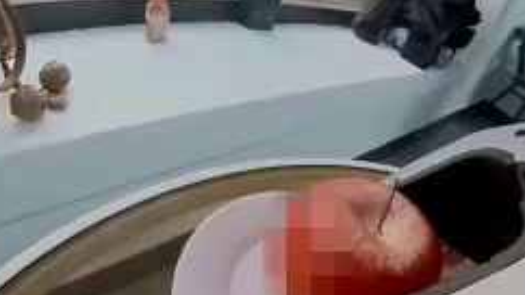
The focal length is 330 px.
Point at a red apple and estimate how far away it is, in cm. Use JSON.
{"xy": [337, 265], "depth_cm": 12.7}
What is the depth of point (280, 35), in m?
0.756
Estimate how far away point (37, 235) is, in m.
0.357
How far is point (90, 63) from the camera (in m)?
0.436
